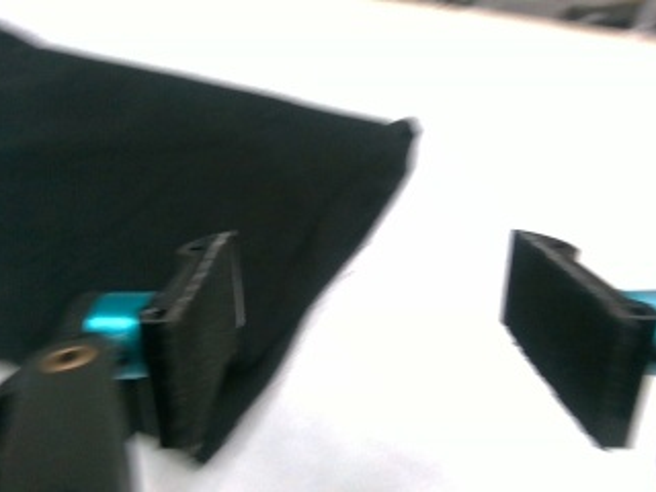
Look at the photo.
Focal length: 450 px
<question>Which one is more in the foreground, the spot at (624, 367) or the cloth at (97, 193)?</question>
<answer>spot at (624, 367)</answer>
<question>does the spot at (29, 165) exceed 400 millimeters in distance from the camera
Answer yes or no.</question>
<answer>no</answer>
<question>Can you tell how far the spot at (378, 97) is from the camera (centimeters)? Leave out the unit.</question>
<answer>33</answer>
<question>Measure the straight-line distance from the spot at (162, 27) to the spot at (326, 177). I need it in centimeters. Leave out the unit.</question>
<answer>29</answer>
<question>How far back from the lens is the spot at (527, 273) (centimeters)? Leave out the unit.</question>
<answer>10</answer>
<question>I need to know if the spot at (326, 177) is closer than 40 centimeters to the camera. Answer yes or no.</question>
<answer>yes</answer>
